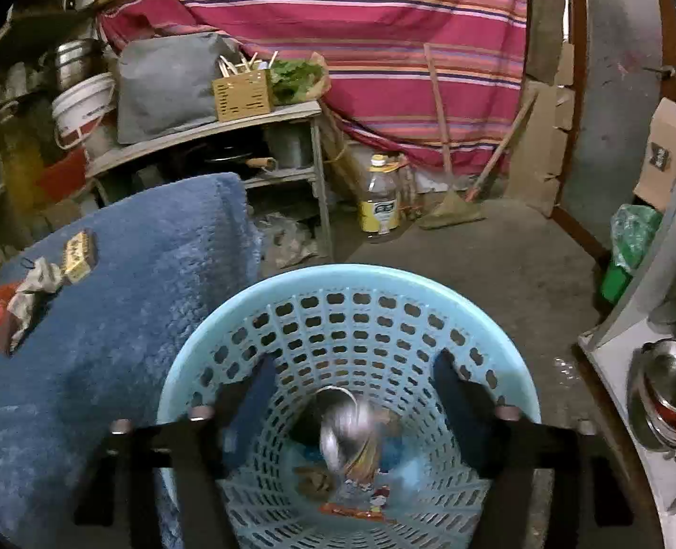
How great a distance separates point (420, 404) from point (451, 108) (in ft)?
4.036

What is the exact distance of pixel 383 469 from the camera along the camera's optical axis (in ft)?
0.960

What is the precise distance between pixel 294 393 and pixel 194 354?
0.156 m

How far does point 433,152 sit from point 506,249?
0.530 metres

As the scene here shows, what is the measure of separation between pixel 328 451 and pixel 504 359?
0.709 feet

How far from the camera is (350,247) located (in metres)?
1.117

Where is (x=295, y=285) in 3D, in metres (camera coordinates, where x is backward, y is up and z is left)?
(-0.245, -0.009, 0.036)

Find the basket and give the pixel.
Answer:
[352,299]

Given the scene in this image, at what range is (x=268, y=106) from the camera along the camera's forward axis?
672 millimetres

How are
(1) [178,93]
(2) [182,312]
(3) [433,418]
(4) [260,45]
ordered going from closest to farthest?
(2) [182,312] < (3) [433,418] < (1) [178,93] < (4) [260,45]

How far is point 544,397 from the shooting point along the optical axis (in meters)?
0.590

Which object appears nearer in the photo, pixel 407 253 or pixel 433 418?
pixel 433 418

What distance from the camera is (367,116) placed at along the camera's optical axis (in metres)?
1.077

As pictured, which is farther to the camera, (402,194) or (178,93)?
(402,194)

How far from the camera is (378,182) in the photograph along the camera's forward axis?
1.017 m

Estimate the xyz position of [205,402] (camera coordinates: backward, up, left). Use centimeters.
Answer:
(-19.2, -9.7, 10.3)

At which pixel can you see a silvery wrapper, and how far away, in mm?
(347,436), 295 mm

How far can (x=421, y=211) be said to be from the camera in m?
1.238

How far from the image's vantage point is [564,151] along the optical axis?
0.994 meters
